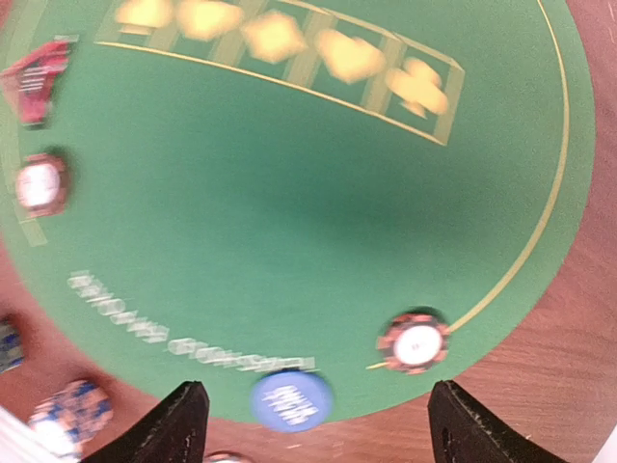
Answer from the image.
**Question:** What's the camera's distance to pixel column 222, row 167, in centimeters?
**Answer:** 17.4 centimeters.

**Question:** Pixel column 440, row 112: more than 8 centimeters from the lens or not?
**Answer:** Yes.

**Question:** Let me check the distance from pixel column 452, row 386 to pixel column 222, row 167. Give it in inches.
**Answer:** 6.0 inches.

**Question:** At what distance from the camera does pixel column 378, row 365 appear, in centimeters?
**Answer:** 19.0 centimeters.

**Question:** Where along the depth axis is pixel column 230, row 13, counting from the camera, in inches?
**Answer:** 6.5 inches.

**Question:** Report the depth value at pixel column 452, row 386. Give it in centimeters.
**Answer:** 8.5 centimeters.

